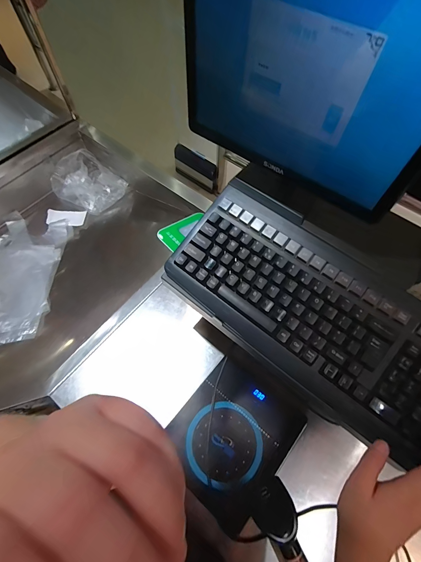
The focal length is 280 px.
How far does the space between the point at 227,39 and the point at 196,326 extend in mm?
474

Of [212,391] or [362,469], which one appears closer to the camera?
[362,469]

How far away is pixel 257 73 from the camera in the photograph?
28.3cm

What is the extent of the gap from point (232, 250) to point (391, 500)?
312 mm

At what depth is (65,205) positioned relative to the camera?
88.7 centimetres

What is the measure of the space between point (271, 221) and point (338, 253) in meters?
0.10

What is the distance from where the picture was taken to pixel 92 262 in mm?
973

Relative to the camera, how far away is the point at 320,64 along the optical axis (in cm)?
24.4

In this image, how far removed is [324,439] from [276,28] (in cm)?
58.9

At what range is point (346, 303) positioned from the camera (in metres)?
0.35

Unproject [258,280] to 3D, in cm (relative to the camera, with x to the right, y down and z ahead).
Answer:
(6.3, -0.1, 37.2)

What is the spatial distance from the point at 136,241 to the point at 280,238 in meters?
0.72

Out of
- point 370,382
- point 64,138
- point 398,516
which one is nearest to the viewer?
point 398,516

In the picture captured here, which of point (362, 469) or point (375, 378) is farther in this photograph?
point (375, 378)

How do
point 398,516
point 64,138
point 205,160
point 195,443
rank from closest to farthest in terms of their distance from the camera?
point 398,516 < point 195,443 < point 64,138 < point 205,160

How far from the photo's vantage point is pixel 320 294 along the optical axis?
1.166ft

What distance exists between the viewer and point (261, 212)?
393 millimetres

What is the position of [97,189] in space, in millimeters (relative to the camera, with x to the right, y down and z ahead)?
(-358, -288, 893)

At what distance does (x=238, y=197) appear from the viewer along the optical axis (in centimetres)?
40.5

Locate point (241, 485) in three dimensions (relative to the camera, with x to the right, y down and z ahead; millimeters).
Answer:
(54, 353, 489)

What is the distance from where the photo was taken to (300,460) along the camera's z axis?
20.02 inches

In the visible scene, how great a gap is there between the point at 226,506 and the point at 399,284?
1.460 ft

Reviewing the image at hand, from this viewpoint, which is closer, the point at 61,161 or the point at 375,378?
the point at 375,378
